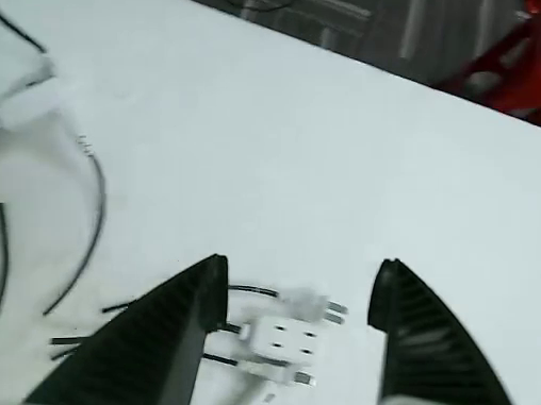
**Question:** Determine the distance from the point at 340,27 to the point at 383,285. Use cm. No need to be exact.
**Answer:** That's roughly 137 cm.

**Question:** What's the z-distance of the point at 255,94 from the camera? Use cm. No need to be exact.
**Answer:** That's 43 cm.

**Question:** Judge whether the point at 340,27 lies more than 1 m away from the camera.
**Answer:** Yes.

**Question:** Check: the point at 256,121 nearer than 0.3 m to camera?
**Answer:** No.

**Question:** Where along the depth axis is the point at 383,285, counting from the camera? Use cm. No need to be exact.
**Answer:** That's 12 cm.

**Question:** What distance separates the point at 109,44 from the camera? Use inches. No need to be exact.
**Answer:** Its depth is about 16 in.

